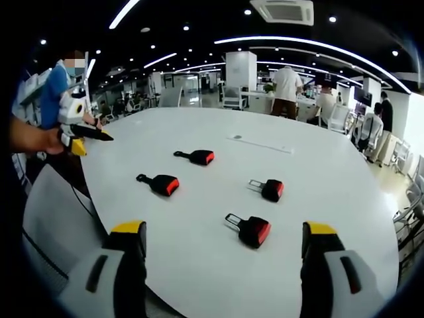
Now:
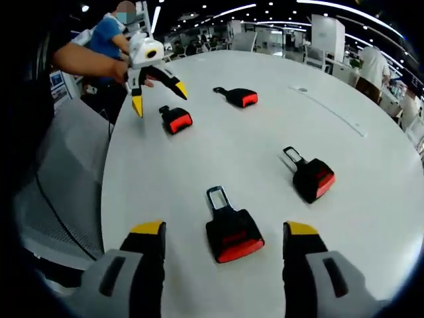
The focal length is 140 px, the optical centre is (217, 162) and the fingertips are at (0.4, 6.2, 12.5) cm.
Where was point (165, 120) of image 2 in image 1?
[154, 187]
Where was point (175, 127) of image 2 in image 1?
[169, 190]
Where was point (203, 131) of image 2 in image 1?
[187, 188]
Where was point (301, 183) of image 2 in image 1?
[268, 194]
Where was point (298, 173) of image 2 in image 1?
[263, 190]
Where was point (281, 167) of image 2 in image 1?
[251, 192]
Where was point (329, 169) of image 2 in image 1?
[278, 181]
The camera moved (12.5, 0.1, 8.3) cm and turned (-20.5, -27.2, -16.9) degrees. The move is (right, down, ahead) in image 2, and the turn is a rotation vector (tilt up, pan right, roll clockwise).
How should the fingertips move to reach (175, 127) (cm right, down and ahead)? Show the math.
Same point in image 1: (169, 190)
Lens distortion: small
With the camera's turn undone = (169, 190) rotated by (20.5, 27.2, 16.9) degrees = (239, 134)
Shift in x = 239 - 175 = 64 px
Pixels from centre = 239 - 217 = 22 px
Depth = (focal length * move right - pixels from centre * move ahead) / shift = (140 * 12.5 - 22 * 8.3) / 64 = (1750 - 182.6) / 64 = 1567.4 / 64 = 24.5 cm
Right of the camera: about -7.9 cm
Down from the camera: about -6.5 cm
From the fingertips = (right, down, depth) - fingertips = (-7.9, -6.5, 24.5) - (0.4, 6.2, 12.5) = (-8.3, -12.7, 12.0) cm
Would closing now pinch that exact spot? no
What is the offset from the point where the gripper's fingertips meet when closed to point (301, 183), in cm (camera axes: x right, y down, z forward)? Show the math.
Same point in image 1: (268, 194)
Lens distortion: too large to triangulate
Depth by eye: about 15.0 cm
Right of the camera: about 10.4 cm
Down from the camera: about 2.7 cm
From the fingertips = (right, down, depth) - fingertips = (10.4, 2.7, 15.0) - (0.4, 6.2, 12.5) = (10.0, -3.5, 2.5) cm
Would closing now pinch that exact spot? no
